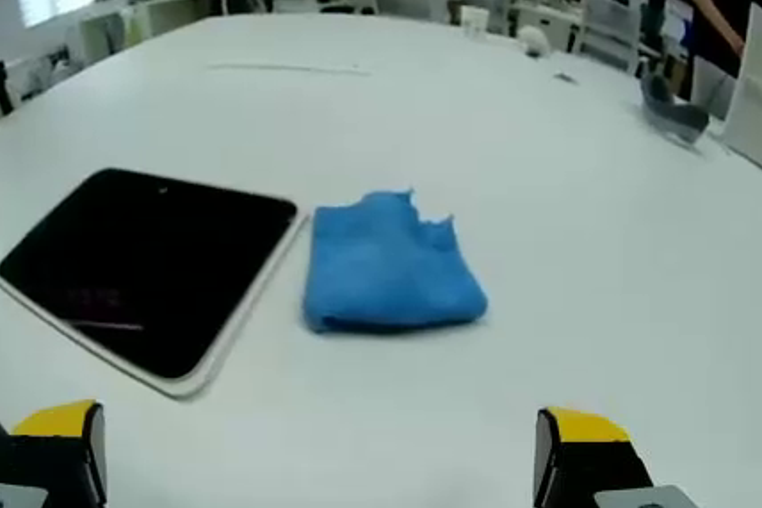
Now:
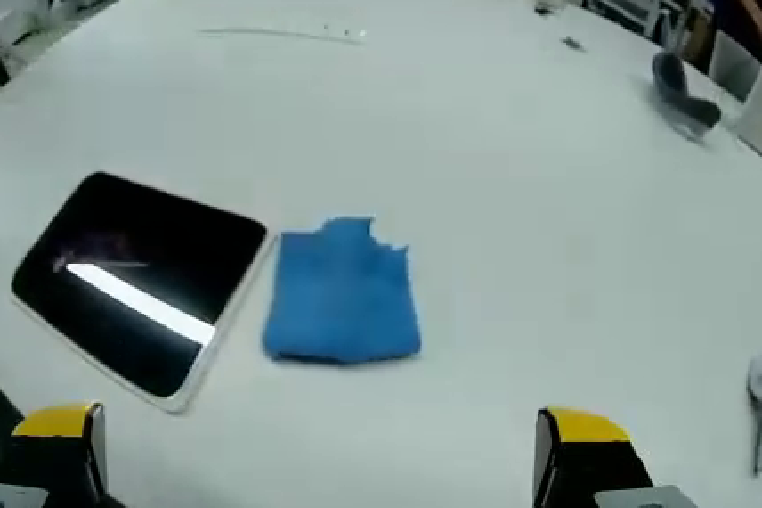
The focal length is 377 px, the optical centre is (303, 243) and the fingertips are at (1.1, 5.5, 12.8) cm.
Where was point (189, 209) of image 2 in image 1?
[208, 194]
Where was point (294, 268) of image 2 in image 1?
[333, 238]
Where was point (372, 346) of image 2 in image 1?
[431, 309]
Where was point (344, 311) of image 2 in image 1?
[393, 275]
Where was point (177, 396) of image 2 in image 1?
[190, 377]
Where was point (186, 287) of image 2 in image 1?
[203, 267]
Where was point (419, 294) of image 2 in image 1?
[468, 267]
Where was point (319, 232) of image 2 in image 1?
[358, 205]
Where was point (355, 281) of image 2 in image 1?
[402, 247]
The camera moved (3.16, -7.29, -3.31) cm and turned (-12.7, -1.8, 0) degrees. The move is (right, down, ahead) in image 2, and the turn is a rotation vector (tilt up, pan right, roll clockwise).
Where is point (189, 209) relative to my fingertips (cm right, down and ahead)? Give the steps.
In image 1: (208, 194)
Lens distortion: small
Corrected for the turn = (208, 194) rotated by (12.7, 1.8, 0) degrees = (216, 106)
Shift in y = 106 − 209 = -103 px
Pixels from centre = 106 − 243 = -137 px
Depth = (focal length × move down − pixels from centre × move ahead) / shift = (377 × (-7.29) − (-137) × (-3.31)) / (-103) = (-2748.33 − 453.47) / (-103) = -3201.8 / (-103) = 31.1 cm
Right of the camera ≈ -9.8 cm
Down from the camera ≈ -2.9 cm
Offset = (right, down, depth) − fingertips = (-9.8, -2.9, 31.1) − (1.1, 5.5, 12.8) = (-10.9, -8.4, 18.3) cm
Would closing now pinch that exact spot? no
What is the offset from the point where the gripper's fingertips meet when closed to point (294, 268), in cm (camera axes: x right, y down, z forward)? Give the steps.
In image 1: (333, 238)
Lens distortion: small
Corrected for the turn = (333, 238) rotated by (12.7, 1.8, 0) degrees = (346, 153)
Shift in y = 153 − 268 = -115 px
Pixels from centre = 153 − 243 = -90 px
Depth = (focal length × move down − pixels from centre × move ahead) / shift = (377 × (-7.29) − (-90) × (-3.31)) / (-115) = (-2748.33 − 297.9) / (-115) = -3046.23 / (-115) = 26.5 cm
Right of the camera = (x − centre x) × depth / focal length = (294 − 303) × 26.5 / 377 = -0.6 cm
Down from the camera = (y − centre y) × depth / focal length = (268 − 243) × 26.5 / 377 = 1.8 cm
Offset = (right, down, depth) − fingertips = (-0.6, 1.8, 26.5) − (1.1, 5.5, 12.8) = (-1.7, -3.7, 13.7) cm
Would closing now pinch that exact spot? no
